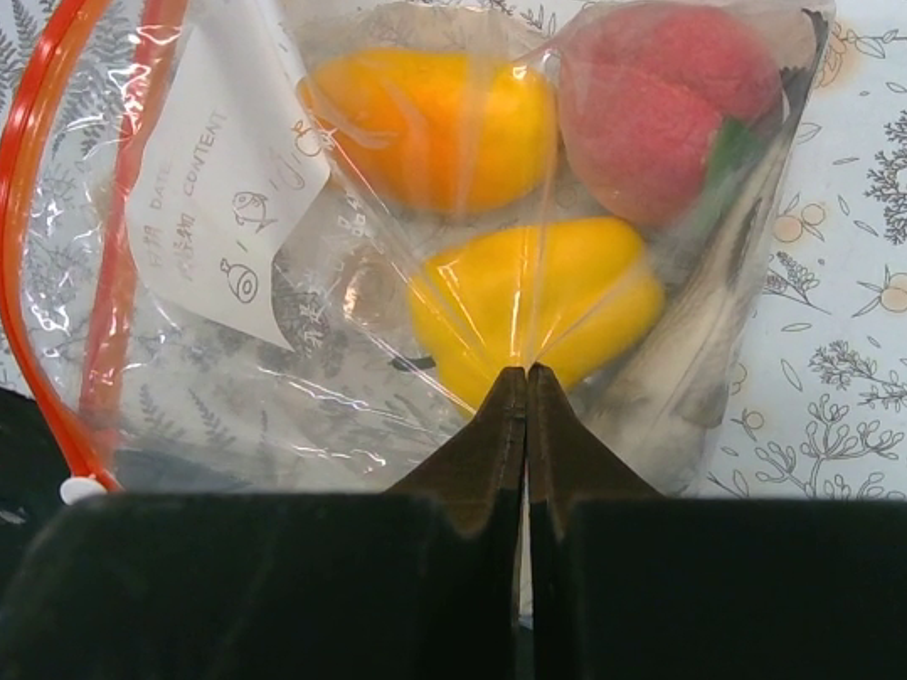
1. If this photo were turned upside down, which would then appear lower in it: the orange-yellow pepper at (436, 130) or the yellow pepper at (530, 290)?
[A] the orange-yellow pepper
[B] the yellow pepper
A
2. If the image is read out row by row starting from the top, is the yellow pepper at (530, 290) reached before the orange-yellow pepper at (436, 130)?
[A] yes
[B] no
B
